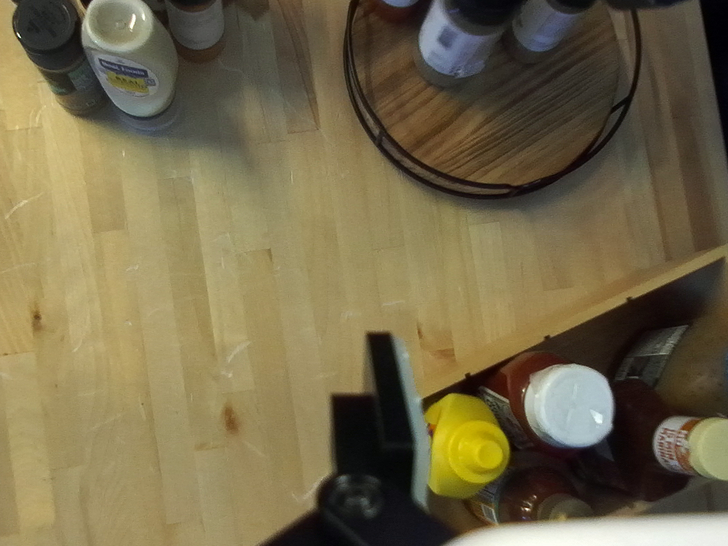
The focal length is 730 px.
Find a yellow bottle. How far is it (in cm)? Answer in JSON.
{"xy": [468, 449], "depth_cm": 45.8}
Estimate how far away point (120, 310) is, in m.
0.593
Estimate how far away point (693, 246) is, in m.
0.638
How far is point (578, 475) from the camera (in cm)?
53.8
